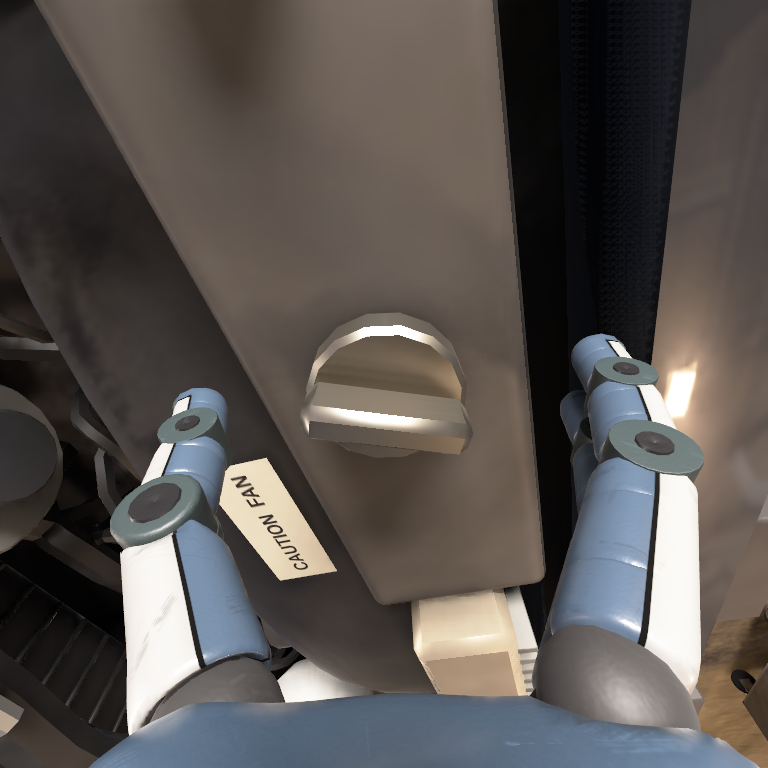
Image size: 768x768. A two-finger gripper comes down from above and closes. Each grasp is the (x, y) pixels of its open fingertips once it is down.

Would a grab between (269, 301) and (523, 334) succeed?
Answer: No

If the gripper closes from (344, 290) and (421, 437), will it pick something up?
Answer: Yes

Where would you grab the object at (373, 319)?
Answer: [[269, 359], [499, 392]]

